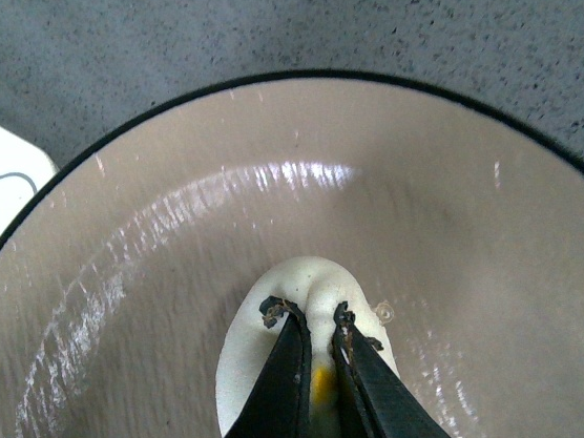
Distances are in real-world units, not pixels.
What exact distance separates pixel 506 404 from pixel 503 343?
0.02 meters

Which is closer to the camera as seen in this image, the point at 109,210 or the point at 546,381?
the point at 546,381

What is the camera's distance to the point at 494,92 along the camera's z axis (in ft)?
0.59

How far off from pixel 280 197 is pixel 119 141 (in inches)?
2.35

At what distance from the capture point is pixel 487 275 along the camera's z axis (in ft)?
0.41

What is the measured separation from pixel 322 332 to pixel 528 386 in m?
0.07

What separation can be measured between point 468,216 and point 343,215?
0.128 ft

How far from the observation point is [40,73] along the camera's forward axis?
0.25 m

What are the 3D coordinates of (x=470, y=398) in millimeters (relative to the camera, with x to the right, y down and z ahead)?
(50, 51, 117)

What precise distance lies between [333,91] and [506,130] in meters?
0.05

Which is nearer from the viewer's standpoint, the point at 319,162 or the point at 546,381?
the point at 546,381

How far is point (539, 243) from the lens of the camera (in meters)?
0.12

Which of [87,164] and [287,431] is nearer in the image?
[287,431]

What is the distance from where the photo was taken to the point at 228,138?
0.15 meters

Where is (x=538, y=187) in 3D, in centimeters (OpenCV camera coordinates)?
(6.7, -0.8, 11.6)

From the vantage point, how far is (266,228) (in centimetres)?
14.9

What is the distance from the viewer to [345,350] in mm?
80

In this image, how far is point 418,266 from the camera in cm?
13.3

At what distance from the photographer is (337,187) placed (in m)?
0.14

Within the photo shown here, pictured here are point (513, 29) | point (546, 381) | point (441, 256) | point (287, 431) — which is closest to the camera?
point (287, 431)

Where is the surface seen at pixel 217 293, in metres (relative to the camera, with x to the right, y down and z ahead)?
(-0.026, 0.026, 0.146)

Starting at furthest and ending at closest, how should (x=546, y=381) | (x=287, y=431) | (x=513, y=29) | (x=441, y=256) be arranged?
(x=513, y=29) > (x=441, y=256) > (x=546, y=381) > (x=287, y=431)

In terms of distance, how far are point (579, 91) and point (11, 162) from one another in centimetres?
26.8
